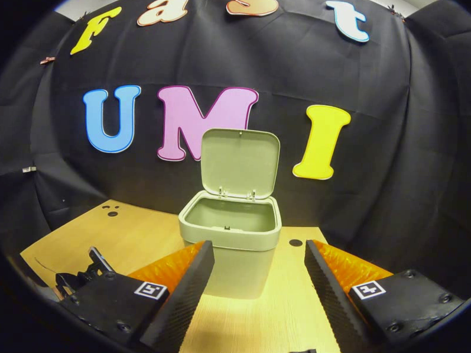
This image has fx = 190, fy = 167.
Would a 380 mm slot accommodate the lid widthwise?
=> Yes.
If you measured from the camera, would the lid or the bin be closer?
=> lid
